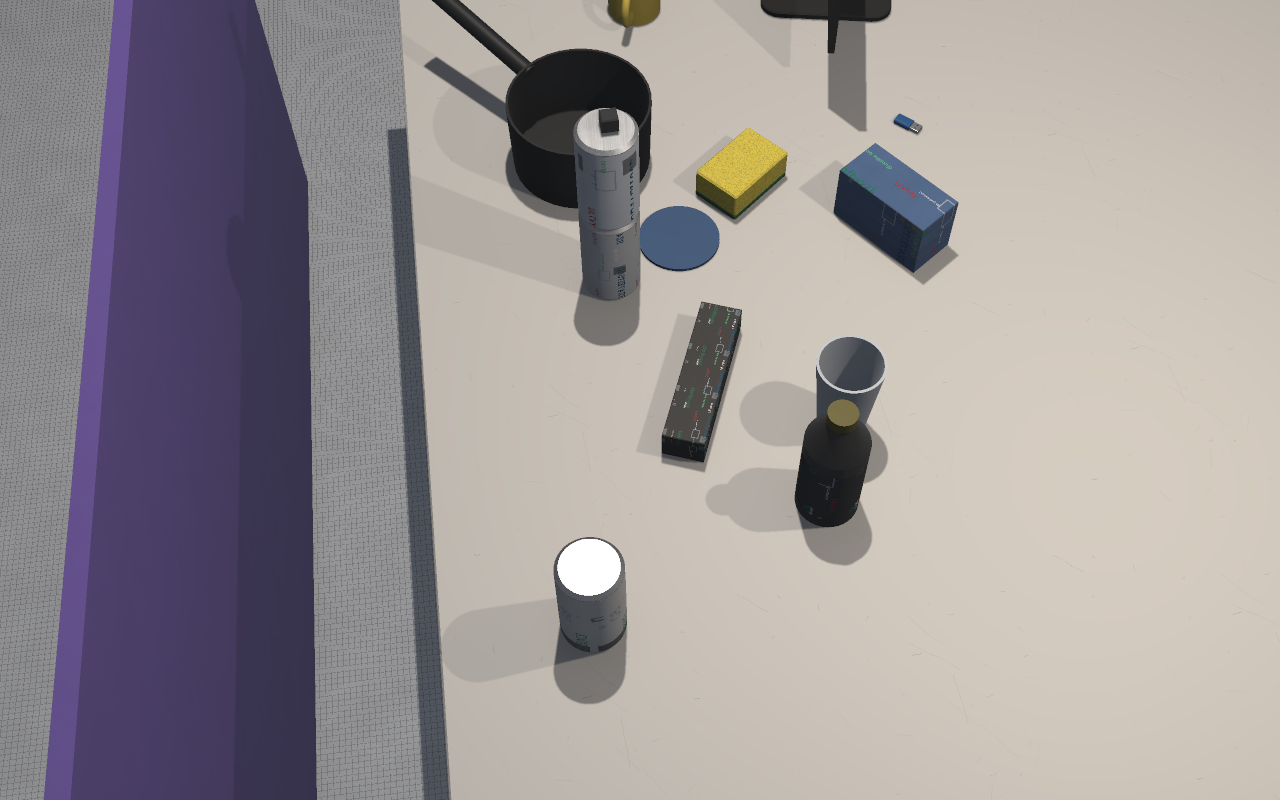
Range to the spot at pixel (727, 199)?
Around 1.72 m
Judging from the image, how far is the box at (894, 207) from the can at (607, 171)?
Around 0.35 m
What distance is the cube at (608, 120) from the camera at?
Around 1.47 m
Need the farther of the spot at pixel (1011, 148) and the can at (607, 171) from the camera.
The spot at pixel (1011, 148)
